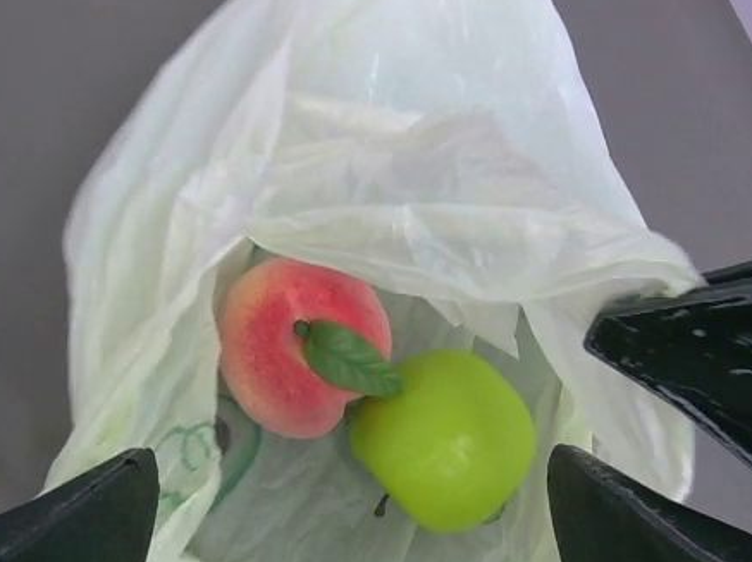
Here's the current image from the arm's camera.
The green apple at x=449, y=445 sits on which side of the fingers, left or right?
right
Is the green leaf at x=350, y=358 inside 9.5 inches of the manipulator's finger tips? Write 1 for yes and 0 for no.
1
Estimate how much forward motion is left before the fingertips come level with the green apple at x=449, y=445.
approximately 0.070 meters
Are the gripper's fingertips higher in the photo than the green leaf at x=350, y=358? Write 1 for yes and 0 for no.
0
